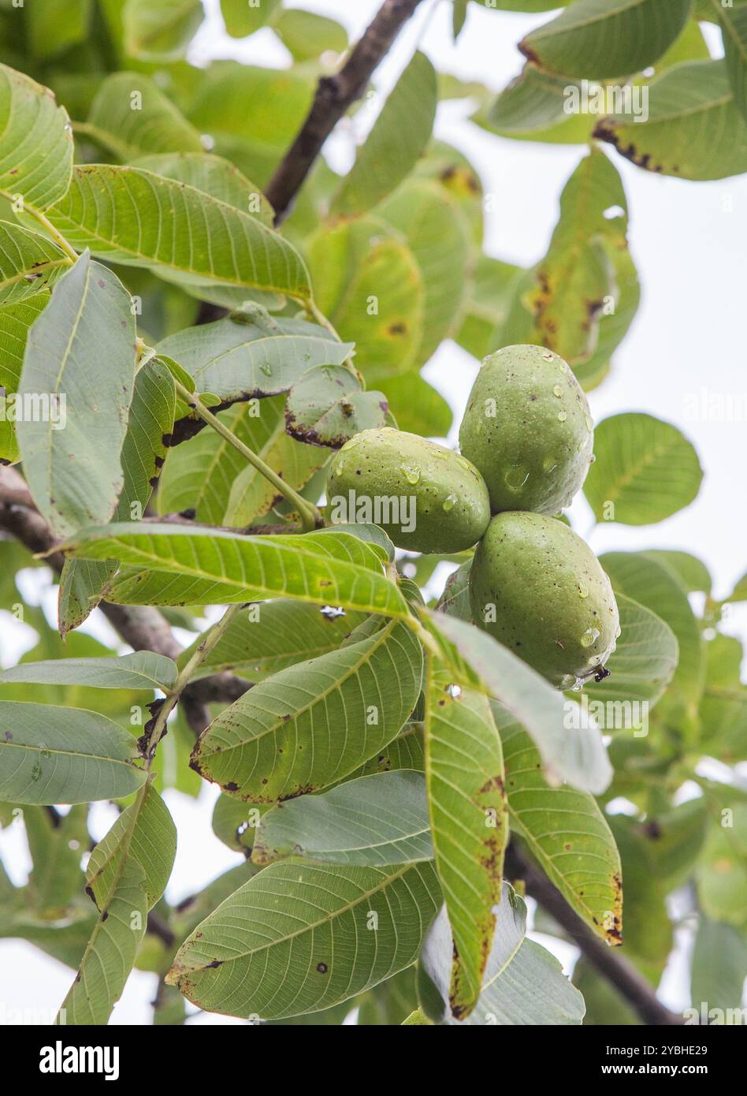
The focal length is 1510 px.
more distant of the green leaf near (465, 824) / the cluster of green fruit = The cluster of green fruit.
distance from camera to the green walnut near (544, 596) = 15.9 inches.
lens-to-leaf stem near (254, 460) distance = 16.5 inches.
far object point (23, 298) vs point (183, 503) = Point (183, 503).
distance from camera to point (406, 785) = 15.9 inches.
